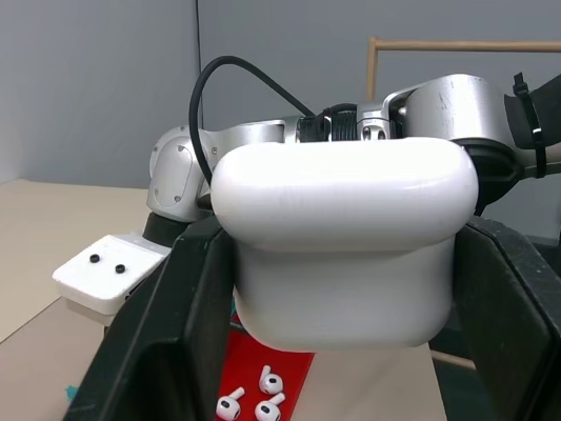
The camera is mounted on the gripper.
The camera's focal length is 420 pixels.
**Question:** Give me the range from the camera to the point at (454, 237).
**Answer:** 0.088 m

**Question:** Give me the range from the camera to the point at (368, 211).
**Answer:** 0.076 m

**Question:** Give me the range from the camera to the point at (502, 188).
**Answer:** 0.257 m

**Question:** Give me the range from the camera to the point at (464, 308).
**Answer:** 0.086 m

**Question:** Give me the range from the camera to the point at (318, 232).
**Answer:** 0.079 m

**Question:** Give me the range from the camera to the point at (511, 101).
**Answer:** 0.256 m

